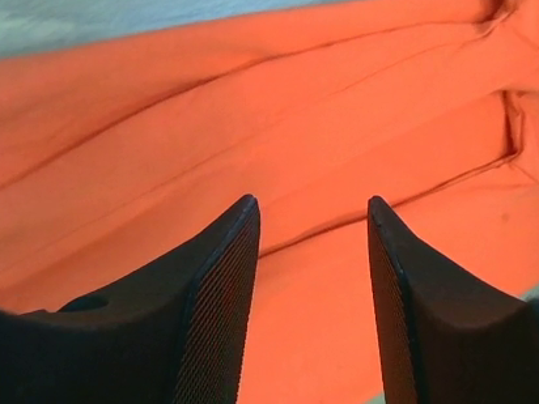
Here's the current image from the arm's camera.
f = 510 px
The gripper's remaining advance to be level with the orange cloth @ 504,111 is 0.16 metres.
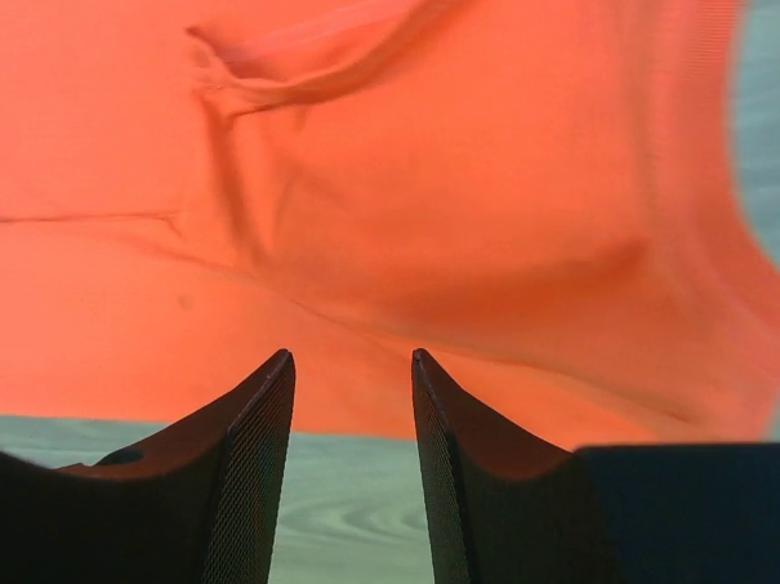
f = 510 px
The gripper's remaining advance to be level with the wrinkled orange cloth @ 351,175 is 0.09 metres.
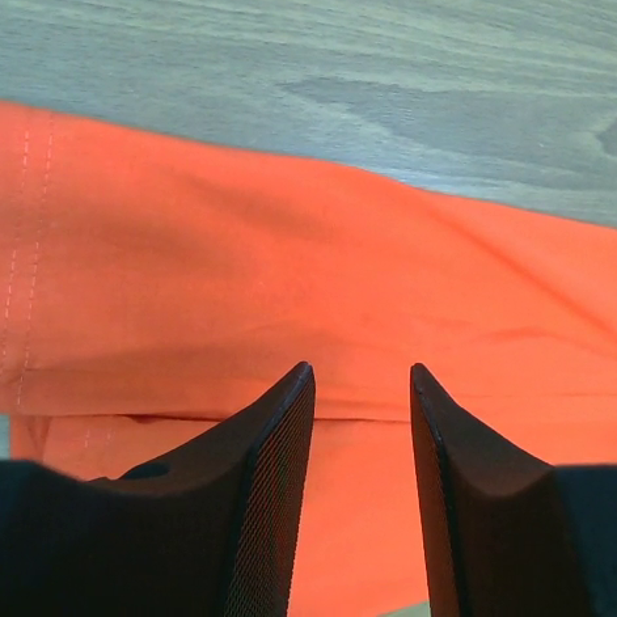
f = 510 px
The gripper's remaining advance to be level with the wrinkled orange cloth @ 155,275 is 0.05 metres.
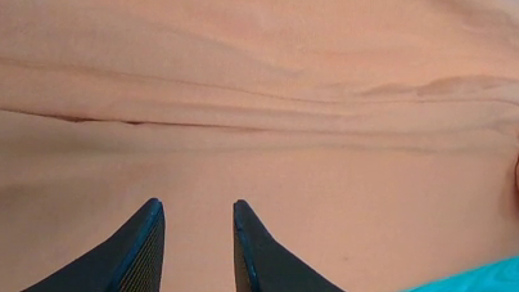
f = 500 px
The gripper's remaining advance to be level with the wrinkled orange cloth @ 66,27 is 0.06 metres.
